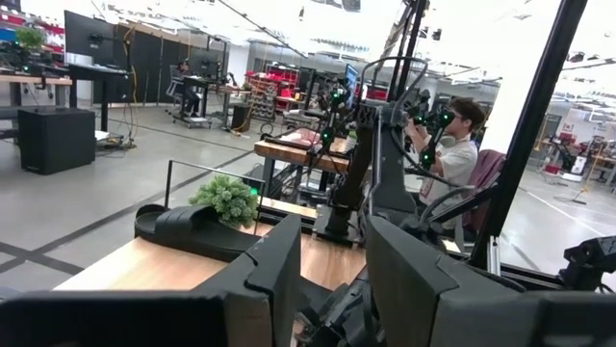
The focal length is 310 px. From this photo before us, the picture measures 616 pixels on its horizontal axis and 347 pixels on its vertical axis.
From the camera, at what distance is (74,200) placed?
2.509m

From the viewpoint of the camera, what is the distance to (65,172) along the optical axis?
300.6 cm

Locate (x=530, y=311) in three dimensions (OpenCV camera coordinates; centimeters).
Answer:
(2.6, 1.6, 3.7)

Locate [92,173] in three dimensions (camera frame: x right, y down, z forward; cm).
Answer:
(-215.1, -2.2, 306.1)

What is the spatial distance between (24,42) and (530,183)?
7030 millimetres

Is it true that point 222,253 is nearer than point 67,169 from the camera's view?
Yes

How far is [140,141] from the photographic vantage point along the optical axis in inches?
173.68

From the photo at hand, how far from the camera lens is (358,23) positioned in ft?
15.704

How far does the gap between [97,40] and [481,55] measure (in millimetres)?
4995

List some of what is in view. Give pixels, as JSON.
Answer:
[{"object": "person", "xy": [462, 145]}]

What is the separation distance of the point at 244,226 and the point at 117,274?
0.262 metres

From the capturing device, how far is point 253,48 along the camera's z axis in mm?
5237

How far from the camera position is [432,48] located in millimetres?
4558

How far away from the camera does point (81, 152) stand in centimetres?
314.7

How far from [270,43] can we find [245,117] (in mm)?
1285

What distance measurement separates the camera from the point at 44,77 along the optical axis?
3.009 metres

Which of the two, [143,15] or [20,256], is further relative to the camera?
[143,15]

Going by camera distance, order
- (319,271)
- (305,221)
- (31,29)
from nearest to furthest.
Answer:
(319,271) < (305,221) < (31,29)
